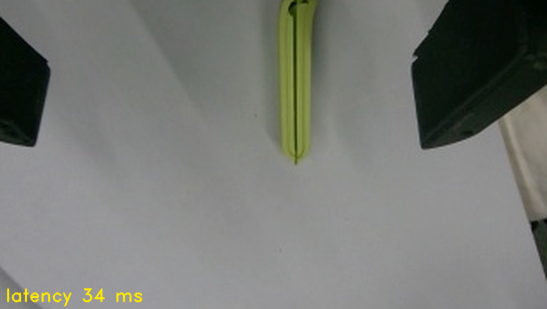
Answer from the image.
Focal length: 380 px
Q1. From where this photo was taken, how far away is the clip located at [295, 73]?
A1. approximately 12.5 cm

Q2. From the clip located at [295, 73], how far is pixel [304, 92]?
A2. approximately 0.7 cm

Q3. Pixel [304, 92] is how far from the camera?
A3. approximately 12.5 cm

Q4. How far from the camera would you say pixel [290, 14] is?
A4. approximately 11.8 cm

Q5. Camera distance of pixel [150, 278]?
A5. approximately 16.9 cm

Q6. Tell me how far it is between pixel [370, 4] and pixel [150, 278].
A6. approximately 14.5 cm

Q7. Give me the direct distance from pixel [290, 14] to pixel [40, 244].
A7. approximately 14.2 cm

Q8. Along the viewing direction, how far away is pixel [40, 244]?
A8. approximately 16.0 cm

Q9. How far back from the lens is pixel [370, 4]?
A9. approximately 12.7 cm

